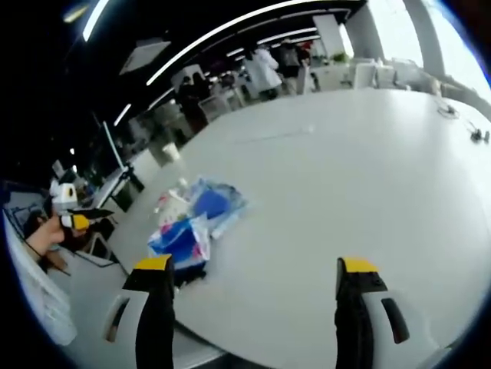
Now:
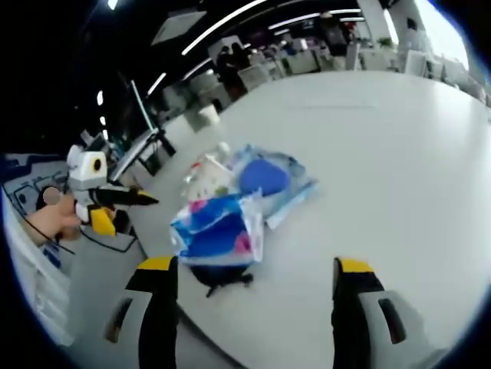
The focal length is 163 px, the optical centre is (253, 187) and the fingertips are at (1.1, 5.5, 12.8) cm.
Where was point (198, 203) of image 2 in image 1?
[165, 227]
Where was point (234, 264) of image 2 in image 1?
[192, 264]
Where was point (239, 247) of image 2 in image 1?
[194, 253]
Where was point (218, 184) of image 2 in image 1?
[179, 212]
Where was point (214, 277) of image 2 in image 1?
[180, 277]
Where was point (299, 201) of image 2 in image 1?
[235, 218]
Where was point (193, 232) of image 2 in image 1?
[163, 247]
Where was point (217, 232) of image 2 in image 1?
[178, 244]
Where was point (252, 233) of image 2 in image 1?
[201, 242]
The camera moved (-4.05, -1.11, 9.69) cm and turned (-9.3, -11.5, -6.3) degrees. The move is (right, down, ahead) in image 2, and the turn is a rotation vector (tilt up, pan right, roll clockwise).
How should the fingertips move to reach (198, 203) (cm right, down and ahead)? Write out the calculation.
Same point in image 1: (165, 227)
Lens distortion: too large to triangulate
Depth ~ 26.2 cm
Right of the camera ~ -9.2 cm
Down from the camera ~ 2.7 cm
From the fingertips = (right, down, depth) - fingertips = (-9.2, 2.7, 26.2) - (1.1, 5.5, 12.8) = (-10.3, -2.8, 13.4) cm
Between the fingers? no
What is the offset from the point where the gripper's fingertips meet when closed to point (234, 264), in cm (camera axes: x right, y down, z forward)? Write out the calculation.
Same point in image 1: (192, 264)
Lens distortion: too large to triangulate
Depth ~ 17.8 cm
Right of the camera ~ -2.2 cm
Down from the camera ~ 9.1 cm
From the fingertips = (right, down, depth) - fingertips = (-2.2, 9.1, 17.8) - (1.1, 5.5, 12.8) = (-3.3, 3.6, 5.0) cm
Between the fingers? no
